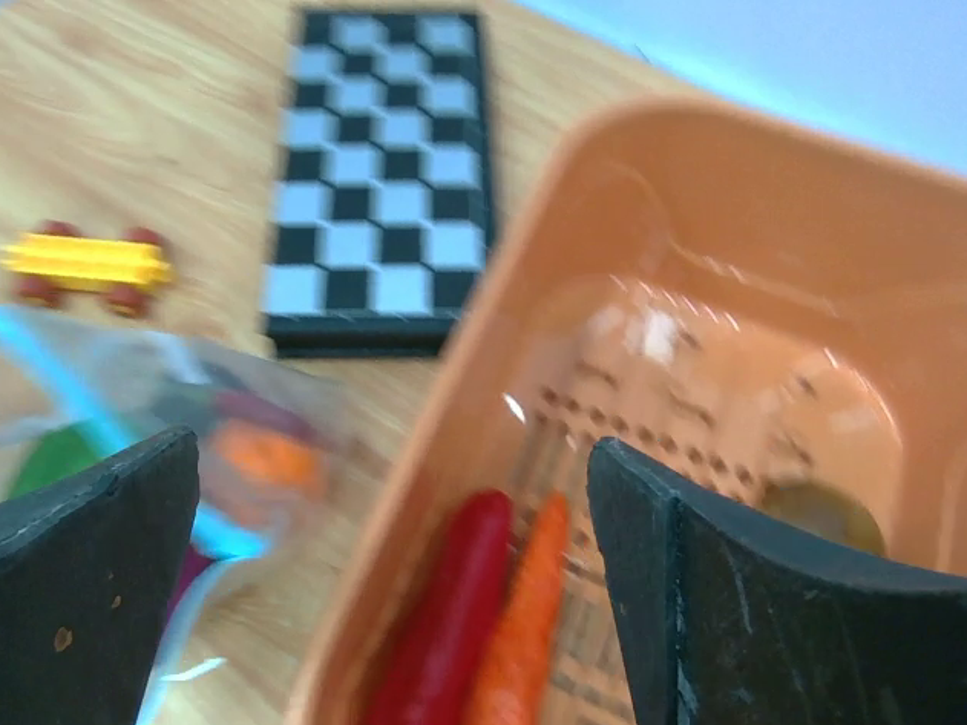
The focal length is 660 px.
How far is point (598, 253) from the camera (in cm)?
42.1
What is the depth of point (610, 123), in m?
0.33
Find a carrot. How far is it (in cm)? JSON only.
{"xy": [512, 675], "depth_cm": 31.7}
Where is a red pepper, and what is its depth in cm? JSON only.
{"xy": [417, 701], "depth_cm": 30.2}
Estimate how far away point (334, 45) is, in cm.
53.4
